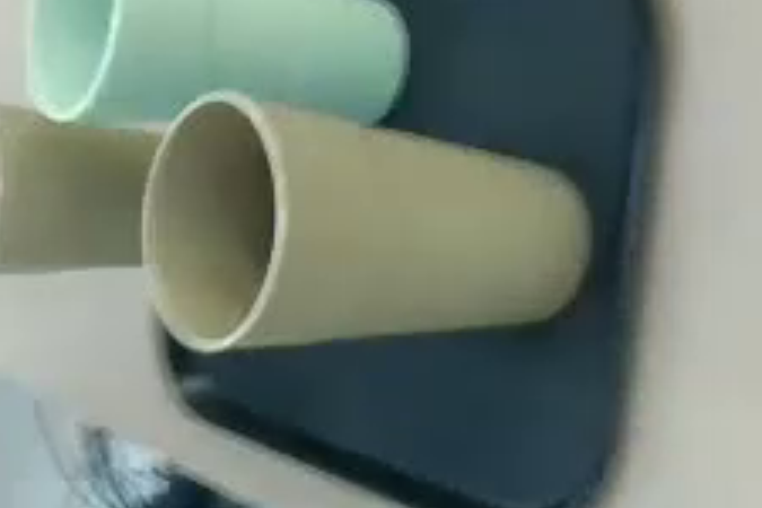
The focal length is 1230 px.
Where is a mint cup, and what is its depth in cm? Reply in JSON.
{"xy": [150, 22], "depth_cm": 46.6}
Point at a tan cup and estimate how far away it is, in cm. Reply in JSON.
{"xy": [296, 225], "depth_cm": 37.7}
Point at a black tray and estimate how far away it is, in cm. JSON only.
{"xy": [482, 428], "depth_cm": 53.0}
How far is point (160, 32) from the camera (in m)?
0.471
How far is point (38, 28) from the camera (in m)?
0.518
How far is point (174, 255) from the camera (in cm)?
44.1
